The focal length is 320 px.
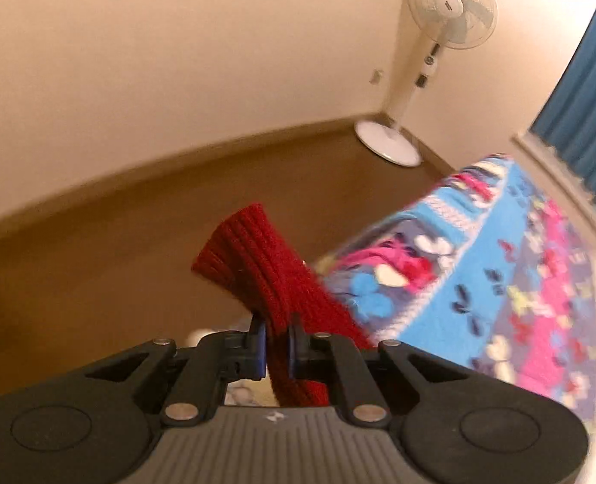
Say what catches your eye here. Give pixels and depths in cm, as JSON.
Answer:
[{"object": "brown floor", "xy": [93, 254], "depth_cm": 75.1}, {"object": "standing fan", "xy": [430, 65], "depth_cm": 131.7}]

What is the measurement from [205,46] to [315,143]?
29.24 inches

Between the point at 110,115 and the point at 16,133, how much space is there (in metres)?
0.28

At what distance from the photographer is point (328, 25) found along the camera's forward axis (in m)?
1.00

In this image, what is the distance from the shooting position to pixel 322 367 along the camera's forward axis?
97 mm

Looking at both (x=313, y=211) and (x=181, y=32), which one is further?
(x=313, y=211)

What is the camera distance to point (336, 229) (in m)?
1.11

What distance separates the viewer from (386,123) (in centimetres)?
175.1

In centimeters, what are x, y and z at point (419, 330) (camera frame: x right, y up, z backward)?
(14.5, -10.4, -34.9)

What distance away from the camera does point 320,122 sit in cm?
144.6

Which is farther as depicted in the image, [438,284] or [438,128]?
[438,128]

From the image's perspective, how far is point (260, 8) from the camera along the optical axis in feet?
2.54

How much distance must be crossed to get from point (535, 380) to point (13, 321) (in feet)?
3.66

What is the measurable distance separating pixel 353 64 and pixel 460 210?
3.344ft

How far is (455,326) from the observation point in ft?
1.23

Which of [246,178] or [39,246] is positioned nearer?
[39,246]

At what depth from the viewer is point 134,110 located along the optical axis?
30.05 inches

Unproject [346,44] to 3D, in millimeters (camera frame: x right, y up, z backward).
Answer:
(212, 818, -1137)
